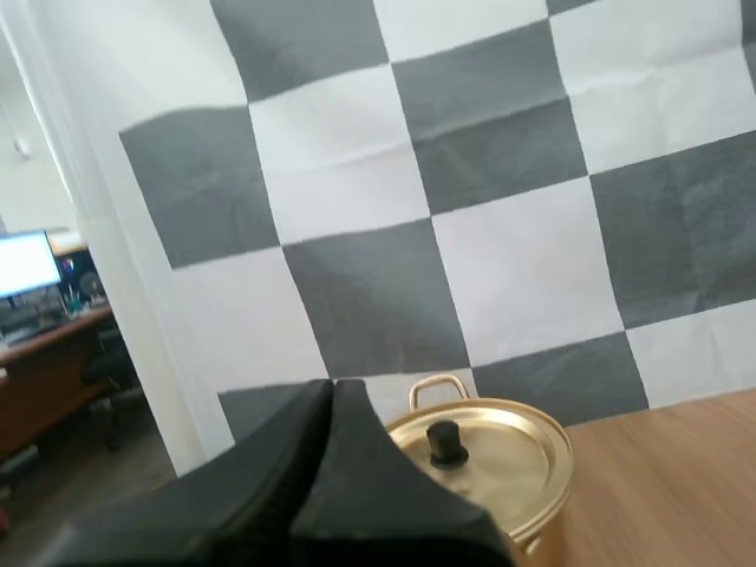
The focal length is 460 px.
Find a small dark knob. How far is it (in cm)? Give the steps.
Position in the image: (447, 451)
Opposite edges: (442, 421), (451, 468)
Span in the image = √((451 - 442)² + (468 - 421)²) = 48 px
Physical span ≈ 3.3 cm
Depth = focal length · physical span / span in the image = 460 · 3.3 / 48 = 31.6 cm
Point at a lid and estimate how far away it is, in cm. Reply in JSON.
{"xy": [500, 454], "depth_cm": 33.0}
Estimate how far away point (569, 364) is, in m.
0.459
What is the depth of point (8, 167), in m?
3.925
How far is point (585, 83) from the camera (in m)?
0.444
